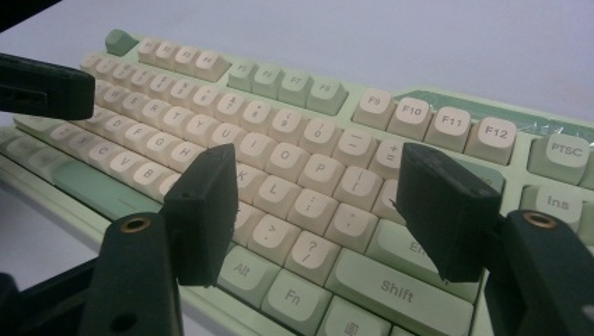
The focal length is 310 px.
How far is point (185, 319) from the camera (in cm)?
14.1
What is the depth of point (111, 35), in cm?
23.4
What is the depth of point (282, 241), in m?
0.125
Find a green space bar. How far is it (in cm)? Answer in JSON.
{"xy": [105, 195], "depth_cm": 15.4}
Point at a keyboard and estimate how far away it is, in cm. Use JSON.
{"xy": [328, 272], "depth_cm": 11.9}
